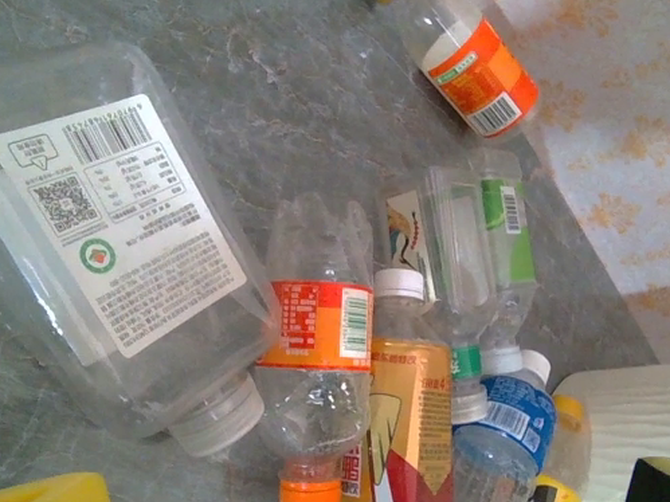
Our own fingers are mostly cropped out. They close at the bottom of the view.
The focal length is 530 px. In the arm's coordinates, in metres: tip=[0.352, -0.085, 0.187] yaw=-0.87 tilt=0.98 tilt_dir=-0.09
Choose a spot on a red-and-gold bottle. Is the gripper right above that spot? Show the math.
Red-and-gold bottle: pixel (400, 491)
Where the gripper would land: (64, 431)
Error right in the picture ≈ 0.136 m
Error up in the picture ≈ -0.035 m
Picture right, in the arm's axes = (cos(yaw), sin(yaw)) = (cos(-0.87), sin(-0.87)) = (0.645, -0.764)
Picture up, in the arm's axes = (-sin(yaw), cos(yaw)) = (0.764, 0.645)
Move = error right × picture right + error up × picture up = 0.136 × (0.645, -0.764) + (-0.035) × (0.764, 0.645) = (0.061, -0.126) m
New position = tip + move = (0.352, -0.085) + (0.061, -0.126) = (0.413, -0.211) m
Length of the move = √(0.061² + (-0.126)²) = 0.140 m
Lined up (within 0.02 m)? 0.140 ≥ 0.02, so no
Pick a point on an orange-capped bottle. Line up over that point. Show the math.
Orange-capped bottle: pixel (316, 372)
Where the gripper would land: (64, 431)
Error right in the picture ≈ 0.090 m
Error up in the picture ≈ 0.023 m
Picture right, in the arm's axes = (cos(yaw), sin(yaw)) = (cos(-0.87), sin(-0.87)) = (0.645, -0.764)
Picture up, in the arm's axes = (-sin(yaw), cos(yaw)) = (0.764, 0.645)
Move = error right × picture right + error up × picture up = 0.090 × (0.645, -0.764) + 0.023 × (0.764, 0.645) = (0.076, -0.054) m
New position = tip + move = (0.352, -0.085) + (0.076, -0.054) = (0.428, -0.139) m
Length of the move = √(0.076² + (-0.054)²) = 0.093 m
Already lined up (within 0.02 m)? 0.093 ≥ 0.02, so no
